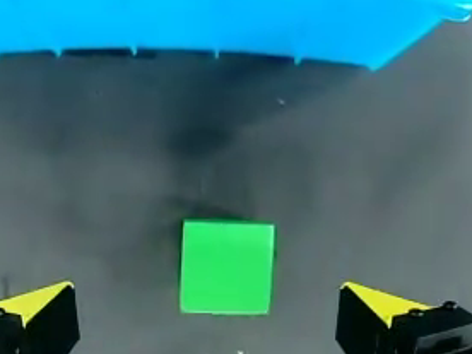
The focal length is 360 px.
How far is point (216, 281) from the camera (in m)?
0.109
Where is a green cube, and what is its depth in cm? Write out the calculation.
Position in the image: (226, 277)
Edges: (182, 265), (273, 270)
Size in the image = sqrt((273 - 182)^2 + (270 - 265)^2) = 91 px
Actual size: about 2.9 cm
Distance = focal length * actual size / size in the image = 360 * 2.9 / 91 = 11.5 cm
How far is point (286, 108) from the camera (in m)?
0.147
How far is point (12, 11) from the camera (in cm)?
10.0
